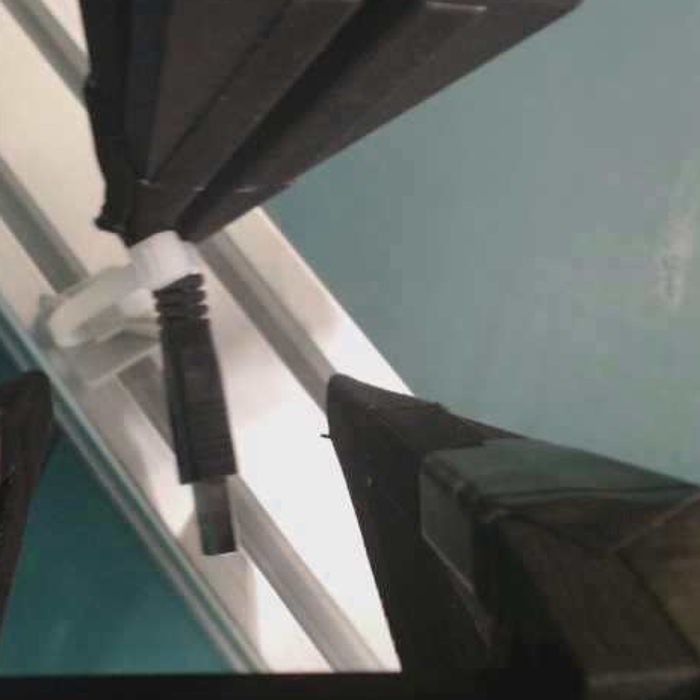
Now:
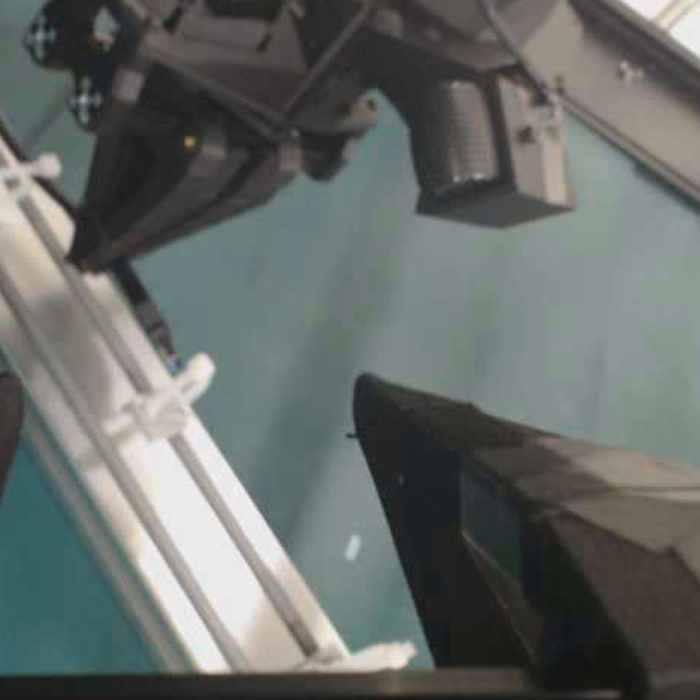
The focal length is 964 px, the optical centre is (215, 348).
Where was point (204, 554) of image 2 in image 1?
out of view
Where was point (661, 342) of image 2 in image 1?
out of view
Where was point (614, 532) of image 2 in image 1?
on the gripper
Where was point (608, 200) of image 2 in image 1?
out of view
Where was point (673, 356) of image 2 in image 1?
out of view
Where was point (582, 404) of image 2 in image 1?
out of view
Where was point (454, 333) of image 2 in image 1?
out of view
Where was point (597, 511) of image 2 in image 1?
on the gripper
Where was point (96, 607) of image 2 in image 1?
out of view
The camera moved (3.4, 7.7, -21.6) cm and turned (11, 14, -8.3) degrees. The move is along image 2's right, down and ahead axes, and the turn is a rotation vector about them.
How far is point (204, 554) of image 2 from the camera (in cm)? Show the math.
In image 1: out of view, so can't triangulate
Estimated depth ≈ 36.7 cm
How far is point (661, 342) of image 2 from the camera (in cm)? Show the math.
In image 1: out of view, so can't triangulate
Estimated depth ≈ 59.6 cm
